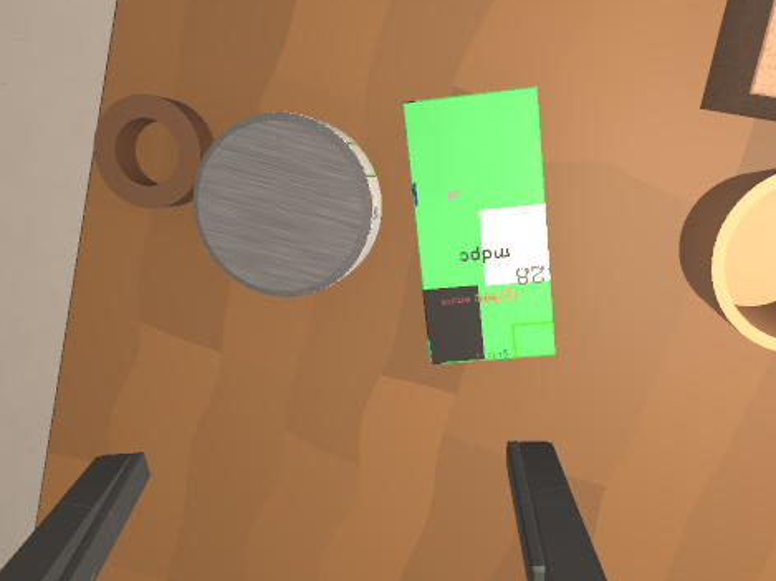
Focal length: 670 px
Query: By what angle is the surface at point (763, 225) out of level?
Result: 0 degrees
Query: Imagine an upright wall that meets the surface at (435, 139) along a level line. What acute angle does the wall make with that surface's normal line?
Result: 0 degrees
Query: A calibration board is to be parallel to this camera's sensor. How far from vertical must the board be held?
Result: 76 degrees
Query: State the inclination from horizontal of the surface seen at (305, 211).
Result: 0 degrees
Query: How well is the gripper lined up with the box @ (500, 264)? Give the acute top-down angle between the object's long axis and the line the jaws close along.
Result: 86 degrees
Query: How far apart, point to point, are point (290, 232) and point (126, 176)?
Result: 9 centimeters
